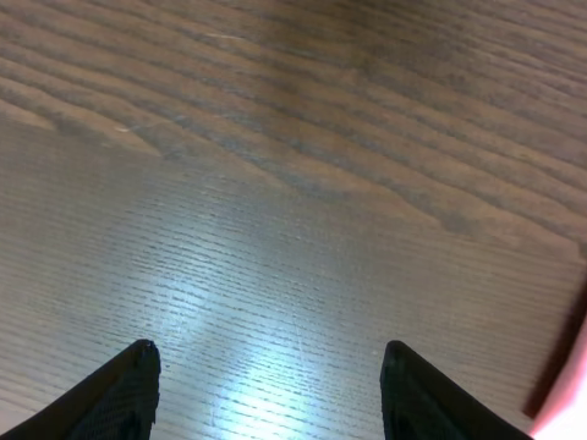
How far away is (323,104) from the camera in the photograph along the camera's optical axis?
0.21m

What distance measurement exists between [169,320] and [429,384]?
18.9 centimetres

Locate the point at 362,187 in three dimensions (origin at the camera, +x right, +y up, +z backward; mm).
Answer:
(37, 18, -222)

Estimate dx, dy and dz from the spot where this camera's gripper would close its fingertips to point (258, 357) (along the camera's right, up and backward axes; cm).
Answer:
(-1.3, -4.9, -14.3)

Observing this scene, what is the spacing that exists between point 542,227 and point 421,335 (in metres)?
0.09

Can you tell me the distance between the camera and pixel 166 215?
0.22 metres

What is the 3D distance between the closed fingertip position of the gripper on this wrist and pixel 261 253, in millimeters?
133

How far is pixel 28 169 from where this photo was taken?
211 mm

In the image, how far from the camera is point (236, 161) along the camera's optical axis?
216mm

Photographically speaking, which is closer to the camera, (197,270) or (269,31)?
(269,31)

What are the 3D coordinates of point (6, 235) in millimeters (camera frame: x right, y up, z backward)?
(-167, -9, -217)

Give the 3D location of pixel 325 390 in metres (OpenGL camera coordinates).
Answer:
(0.019, -0.104, -0.244)

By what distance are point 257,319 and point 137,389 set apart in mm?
156

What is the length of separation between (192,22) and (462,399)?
0.20m

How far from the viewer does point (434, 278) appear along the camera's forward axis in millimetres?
234

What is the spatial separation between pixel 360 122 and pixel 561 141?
10.9cm

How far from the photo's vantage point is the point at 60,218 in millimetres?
217

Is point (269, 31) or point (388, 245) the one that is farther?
point (388, 245)

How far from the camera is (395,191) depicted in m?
0.22

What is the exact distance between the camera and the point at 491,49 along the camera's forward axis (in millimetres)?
212

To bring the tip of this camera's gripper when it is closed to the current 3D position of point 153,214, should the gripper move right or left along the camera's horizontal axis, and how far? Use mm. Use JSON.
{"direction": "left", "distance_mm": 71}

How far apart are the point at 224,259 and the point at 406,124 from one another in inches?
4.90

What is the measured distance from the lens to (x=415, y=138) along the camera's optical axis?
0.716ft

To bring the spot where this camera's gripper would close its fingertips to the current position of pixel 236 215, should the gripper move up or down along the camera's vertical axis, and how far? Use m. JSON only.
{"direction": "up", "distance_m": 0.036}
